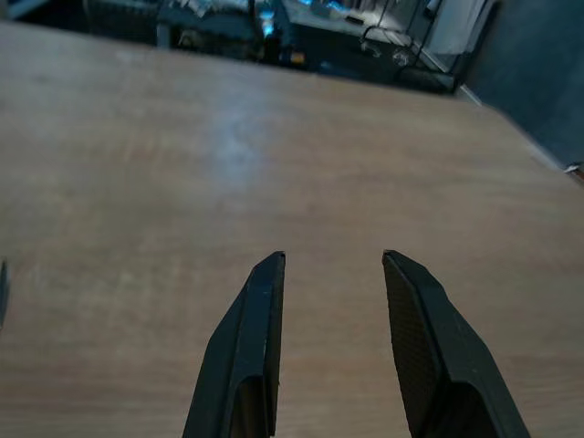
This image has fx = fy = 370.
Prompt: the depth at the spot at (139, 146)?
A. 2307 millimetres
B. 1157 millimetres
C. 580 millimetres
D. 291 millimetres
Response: D.

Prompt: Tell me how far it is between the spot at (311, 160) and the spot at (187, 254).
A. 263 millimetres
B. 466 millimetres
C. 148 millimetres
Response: C.

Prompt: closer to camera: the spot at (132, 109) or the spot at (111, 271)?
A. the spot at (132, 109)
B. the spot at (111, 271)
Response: B.

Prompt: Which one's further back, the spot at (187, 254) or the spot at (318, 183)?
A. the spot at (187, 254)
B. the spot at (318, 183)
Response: B.

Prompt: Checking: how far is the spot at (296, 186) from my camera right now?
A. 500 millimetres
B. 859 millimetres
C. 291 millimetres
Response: C.

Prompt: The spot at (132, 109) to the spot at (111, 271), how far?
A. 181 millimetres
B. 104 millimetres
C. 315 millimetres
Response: A.

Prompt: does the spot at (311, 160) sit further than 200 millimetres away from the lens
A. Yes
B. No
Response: A.

